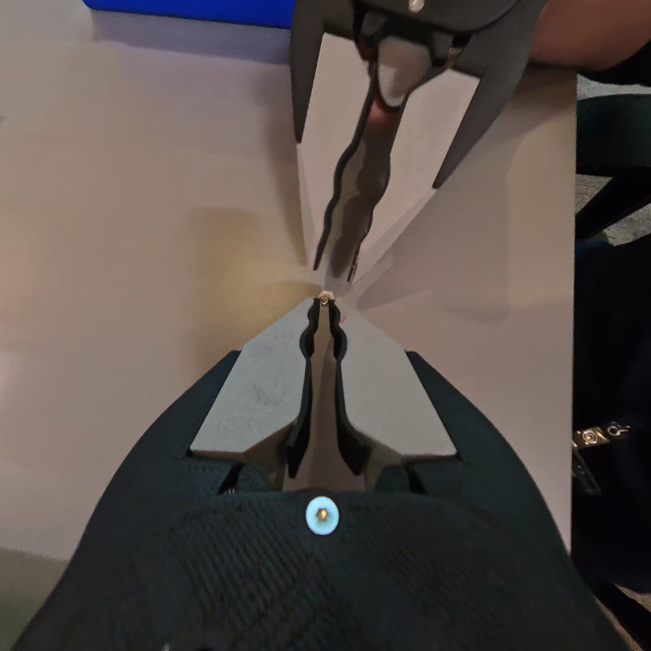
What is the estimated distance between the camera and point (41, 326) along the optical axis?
0.631ft

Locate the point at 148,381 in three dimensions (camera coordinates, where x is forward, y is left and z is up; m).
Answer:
(0.182, 0.118, -0.037)

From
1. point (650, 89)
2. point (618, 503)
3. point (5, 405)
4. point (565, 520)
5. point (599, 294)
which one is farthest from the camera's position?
point (650, 89)

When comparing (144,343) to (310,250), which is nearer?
(310,250)

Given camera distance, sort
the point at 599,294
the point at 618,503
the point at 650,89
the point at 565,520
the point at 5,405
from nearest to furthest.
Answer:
1. the point at 565,520
2. the point at 5,405
3. the point at 618,503
4. the point at 599,294
5. the point at 650,89

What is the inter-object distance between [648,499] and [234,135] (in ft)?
1.393

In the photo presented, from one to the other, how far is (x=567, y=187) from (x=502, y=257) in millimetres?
75

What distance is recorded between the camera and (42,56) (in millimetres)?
242

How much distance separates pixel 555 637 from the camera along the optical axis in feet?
0.123

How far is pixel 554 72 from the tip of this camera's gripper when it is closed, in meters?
0.275

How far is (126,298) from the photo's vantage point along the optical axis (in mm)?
194

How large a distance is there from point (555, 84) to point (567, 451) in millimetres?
276

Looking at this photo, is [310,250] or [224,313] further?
[224,313]

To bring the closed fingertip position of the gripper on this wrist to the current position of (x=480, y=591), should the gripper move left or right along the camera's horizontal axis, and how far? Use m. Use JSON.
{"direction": "right", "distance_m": 0.024}

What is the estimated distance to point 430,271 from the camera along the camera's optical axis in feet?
0.624

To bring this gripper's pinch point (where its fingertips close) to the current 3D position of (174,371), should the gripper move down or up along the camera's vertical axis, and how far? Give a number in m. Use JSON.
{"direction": "down", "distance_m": 0.045}

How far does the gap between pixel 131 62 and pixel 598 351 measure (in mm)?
481

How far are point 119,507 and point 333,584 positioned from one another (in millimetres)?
44

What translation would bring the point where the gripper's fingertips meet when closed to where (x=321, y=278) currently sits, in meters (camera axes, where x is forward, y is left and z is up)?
(0.040, 0.002, 0.019)

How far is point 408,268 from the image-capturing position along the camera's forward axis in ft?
0.628

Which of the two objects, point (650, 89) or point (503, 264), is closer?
point (503, 264)

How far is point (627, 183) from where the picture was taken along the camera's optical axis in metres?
0.337

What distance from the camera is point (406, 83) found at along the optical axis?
13.1 cm

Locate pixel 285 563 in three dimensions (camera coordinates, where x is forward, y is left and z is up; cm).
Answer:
(4.4, 0.6, -3.8)

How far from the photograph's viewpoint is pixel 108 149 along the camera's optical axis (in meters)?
0.220

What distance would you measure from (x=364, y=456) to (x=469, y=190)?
210 mm

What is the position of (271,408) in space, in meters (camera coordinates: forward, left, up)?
(0.075, 0.015, -0.023)
